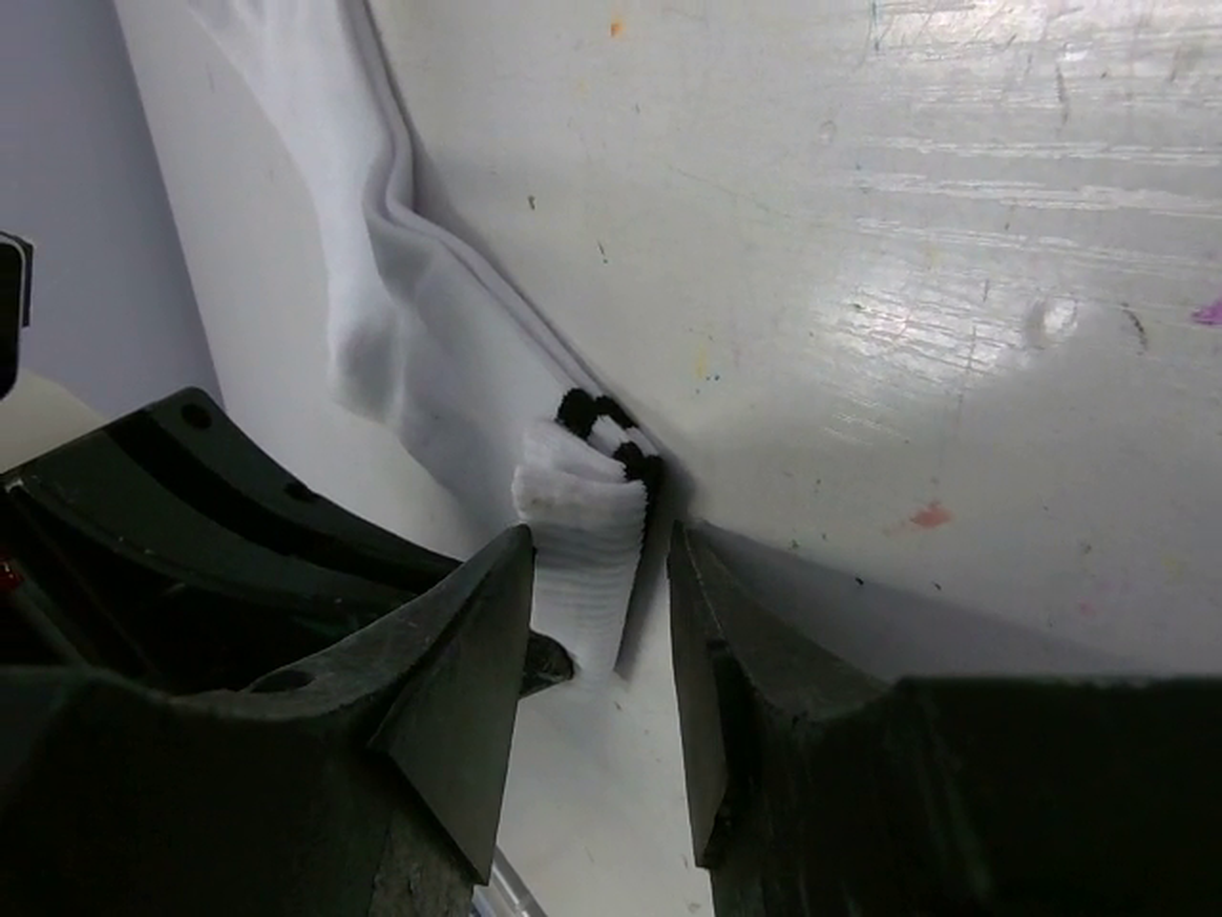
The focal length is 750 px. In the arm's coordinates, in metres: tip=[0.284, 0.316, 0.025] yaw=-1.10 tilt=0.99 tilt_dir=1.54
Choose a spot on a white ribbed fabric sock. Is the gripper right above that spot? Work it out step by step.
White ribbed fabric sock: at (443, 354)
Going straight down, the gripper lands at: (606, 544)
Gap right in the image ≈ -0.079 m
Gap up in the image ≈ 0.018 m
Image right, in the arm's axes = (cos(yaw), sin(yaw)) = (cos(-1.10), sin(-1.10)) = (0.454, -0.891)
Image up, in the arm's axes = (-sin(yaw), cos(yaw)) = (0.891, 0.454)
Move = gap right · image right + gap up · image up = -0.079 · (0.454, -0.891) + 0.018 · (0.891, 0.454) = (-0.020, 0.079) m
Goal = tip + move = (0.284, 0.316) + (-0.020, 0.079) = (0.264, 0.395) m
Distance to move = √((-0.020)² + 0.079²) = 0.081 m
Lined up (within 0.02 m)? 0.081 ≥ 0.02, so no
